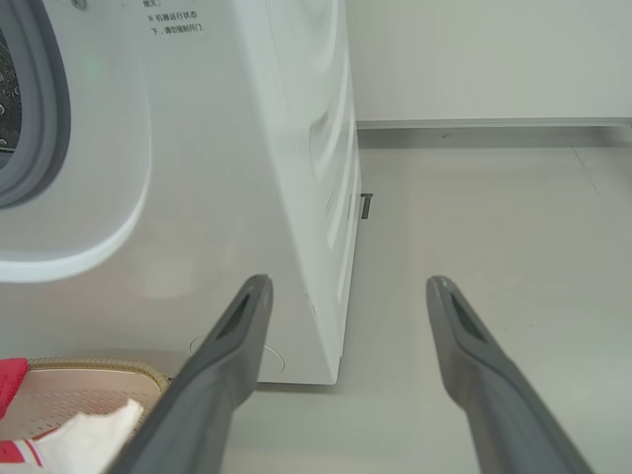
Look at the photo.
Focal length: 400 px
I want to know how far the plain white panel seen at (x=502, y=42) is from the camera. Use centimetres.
It's about 70.3 cm away.
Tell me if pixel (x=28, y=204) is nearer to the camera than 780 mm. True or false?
True.
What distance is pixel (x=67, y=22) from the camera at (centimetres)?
Its depth is about 23.2 cm.
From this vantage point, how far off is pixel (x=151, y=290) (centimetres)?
Estimated at 37.1 cm.
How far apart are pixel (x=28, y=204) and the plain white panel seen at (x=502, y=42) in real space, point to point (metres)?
approx 0.755 m
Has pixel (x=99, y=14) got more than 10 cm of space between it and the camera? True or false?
True.
